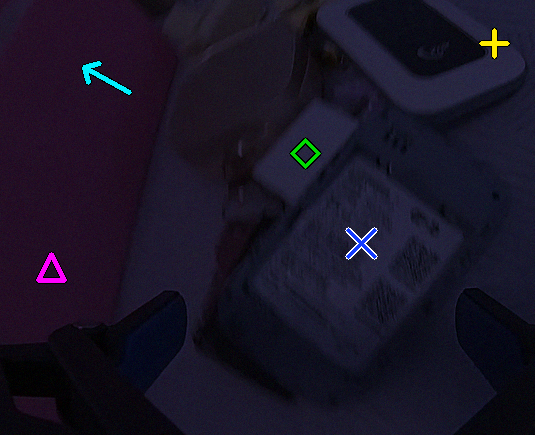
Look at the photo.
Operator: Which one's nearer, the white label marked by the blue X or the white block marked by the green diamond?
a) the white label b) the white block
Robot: a
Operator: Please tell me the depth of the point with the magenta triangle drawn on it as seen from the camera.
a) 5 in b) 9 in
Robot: b
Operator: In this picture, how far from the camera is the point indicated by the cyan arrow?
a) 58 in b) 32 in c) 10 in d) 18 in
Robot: c
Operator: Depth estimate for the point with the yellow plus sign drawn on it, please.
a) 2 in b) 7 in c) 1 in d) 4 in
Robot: b
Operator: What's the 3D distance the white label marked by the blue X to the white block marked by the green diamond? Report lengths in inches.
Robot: 2 in.
